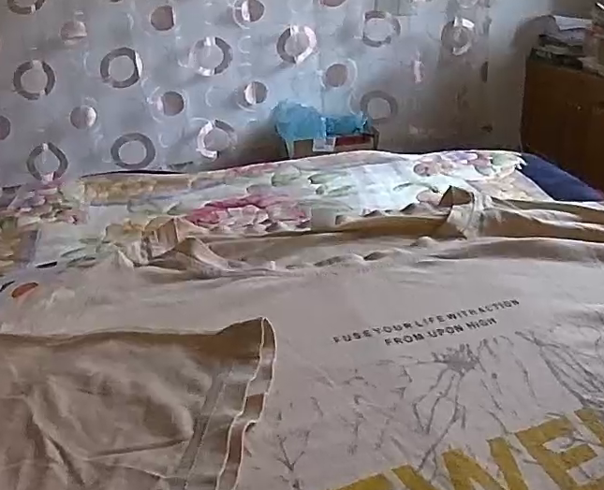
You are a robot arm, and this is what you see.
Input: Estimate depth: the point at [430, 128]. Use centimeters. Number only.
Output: 215.0
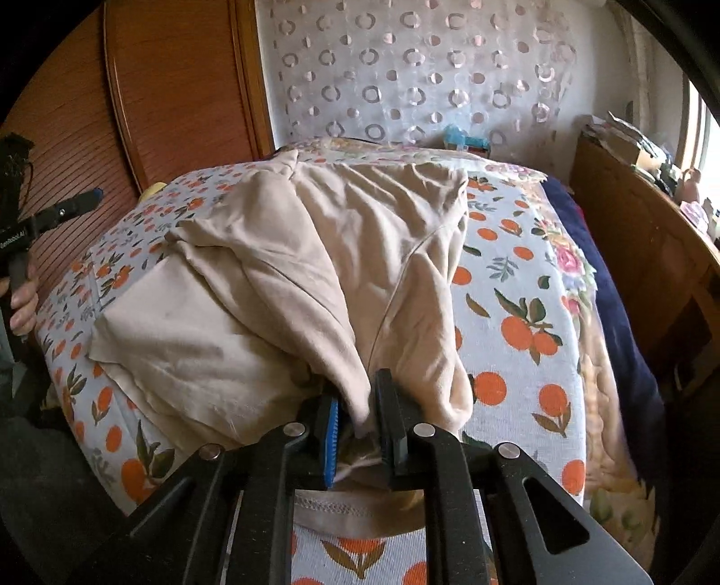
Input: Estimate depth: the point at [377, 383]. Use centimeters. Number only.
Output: 10.4
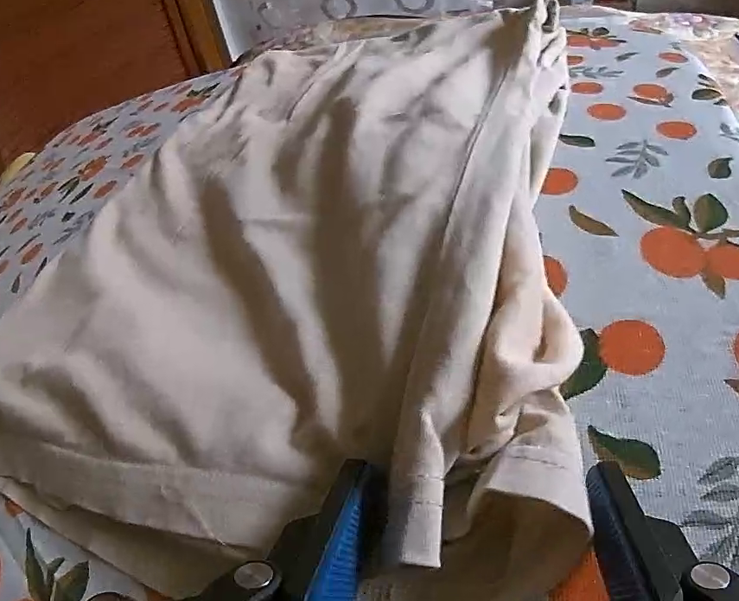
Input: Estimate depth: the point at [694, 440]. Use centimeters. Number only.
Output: 10.6
